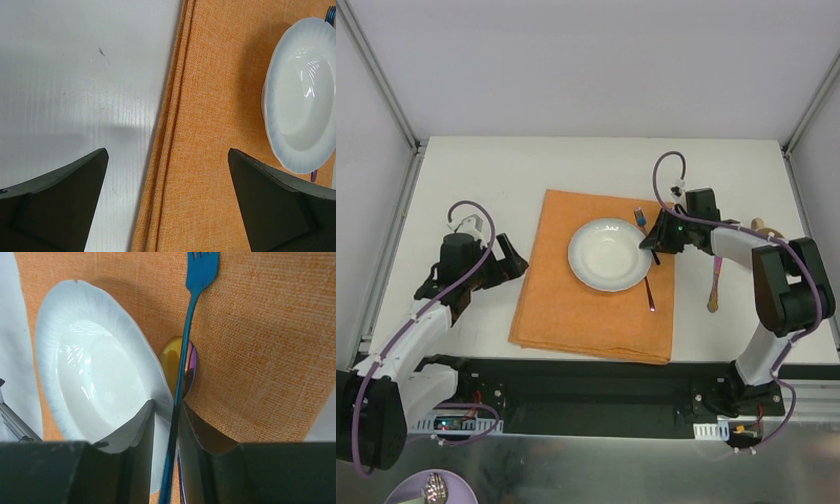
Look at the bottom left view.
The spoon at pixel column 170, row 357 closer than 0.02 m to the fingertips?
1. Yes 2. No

2.

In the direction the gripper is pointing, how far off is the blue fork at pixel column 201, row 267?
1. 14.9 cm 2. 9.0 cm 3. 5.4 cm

3.

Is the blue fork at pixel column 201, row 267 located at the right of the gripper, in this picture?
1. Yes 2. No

1.

